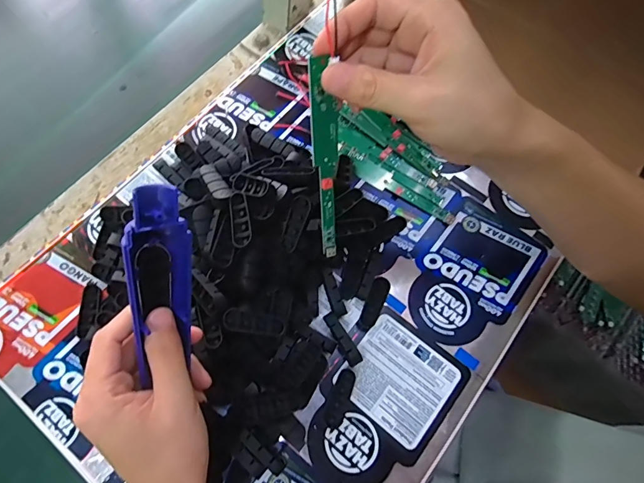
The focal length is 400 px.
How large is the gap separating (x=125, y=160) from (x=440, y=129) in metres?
0.320

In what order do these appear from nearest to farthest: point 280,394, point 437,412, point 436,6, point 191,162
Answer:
point 436,6, point 280,394, point 437,412, point 191,162

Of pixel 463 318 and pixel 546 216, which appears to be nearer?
pixel 546 216

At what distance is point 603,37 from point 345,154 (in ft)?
1.633

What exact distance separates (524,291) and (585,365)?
0.389 meters

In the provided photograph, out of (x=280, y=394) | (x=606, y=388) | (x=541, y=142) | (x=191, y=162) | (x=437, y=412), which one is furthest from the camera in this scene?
(x=606, y=388)

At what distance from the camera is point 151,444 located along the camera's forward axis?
21.6 centimetres

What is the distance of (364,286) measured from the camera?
36.2 cm

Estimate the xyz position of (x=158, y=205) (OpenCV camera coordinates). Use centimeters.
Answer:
(-9.5, -2.1, 22.1)

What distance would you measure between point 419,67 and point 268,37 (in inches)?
11.55

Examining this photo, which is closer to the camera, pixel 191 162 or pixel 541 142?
pixel 541 142

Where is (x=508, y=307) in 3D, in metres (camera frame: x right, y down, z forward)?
(0.167, 0.060, 0.379)

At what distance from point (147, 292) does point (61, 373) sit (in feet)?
0.493

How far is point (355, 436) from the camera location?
0.329m

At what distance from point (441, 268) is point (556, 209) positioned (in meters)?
0.115

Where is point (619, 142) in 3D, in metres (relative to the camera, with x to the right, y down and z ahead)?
(0.370, -0.125, 0.536)

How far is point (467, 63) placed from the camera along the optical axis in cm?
22.9

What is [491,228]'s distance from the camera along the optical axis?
40.8 centimetres

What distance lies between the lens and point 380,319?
14.33 inches

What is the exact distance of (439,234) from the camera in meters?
0.404

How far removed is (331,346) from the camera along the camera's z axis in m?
0.340

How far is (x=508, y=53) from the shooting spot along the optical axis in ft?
1.873
